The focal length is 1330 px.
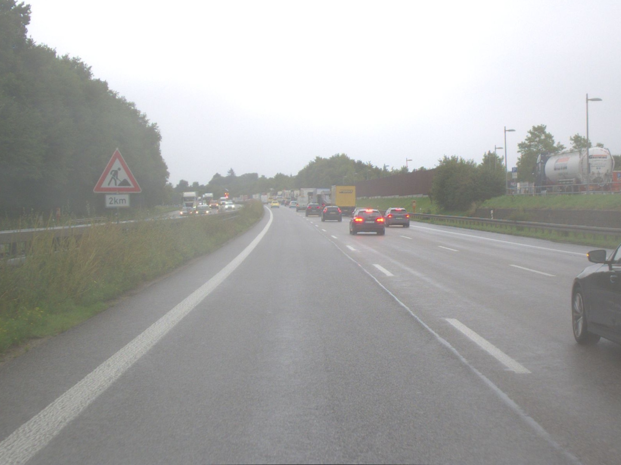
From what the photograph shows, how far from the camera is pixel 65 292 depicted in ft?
62.9

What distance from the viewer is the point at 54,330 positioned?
53.0 ft

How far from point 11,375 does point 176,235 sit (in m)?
22.8

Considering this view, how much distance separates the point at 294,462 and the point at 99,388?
11.3 ft

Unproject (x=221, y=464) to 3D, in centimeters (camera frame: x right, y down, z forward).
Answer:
(-53, 138, 799)

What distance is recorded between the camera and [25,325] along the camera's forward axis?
1511 cm

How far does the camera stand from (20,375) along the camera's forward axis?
11811mm

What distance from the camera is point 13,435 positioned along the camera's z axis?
8.99m

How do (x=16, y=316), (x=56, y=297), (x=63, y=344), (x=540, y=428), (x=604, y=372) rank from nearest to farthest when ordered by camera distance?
(x=540, y=428)
(x=604, y=372)
(x=63, y=344)
(x=16, y=316)
(x=56, y=297)

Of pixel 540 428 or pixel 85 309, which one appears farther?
pixel 85 309

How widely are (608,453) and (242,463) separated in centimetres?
230

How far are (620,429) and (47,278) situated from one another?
11371 mm

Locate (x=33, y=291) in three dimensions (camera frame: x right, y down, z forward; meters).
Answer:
(-3.65, 0.77, 17.49)

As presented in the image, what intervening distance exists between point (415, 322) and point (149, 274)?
9.28 m

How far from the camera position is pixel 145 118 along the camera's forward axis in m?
32.1

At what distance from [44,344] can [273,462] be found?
24.9 feet

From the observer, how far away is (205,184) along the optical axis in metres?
32.2

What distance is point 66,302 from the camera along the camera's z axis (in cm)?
1831

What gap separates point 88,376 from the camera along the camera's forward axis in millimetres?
11917

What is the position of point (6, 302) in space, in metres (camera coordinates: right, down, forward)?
(-3.61, 0.83, 15.80)

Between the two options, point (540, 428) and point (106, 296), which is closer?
point (540, 428)

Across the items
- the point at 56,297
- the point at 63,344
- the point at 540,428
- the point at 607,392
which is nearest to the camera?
the point at 540,428
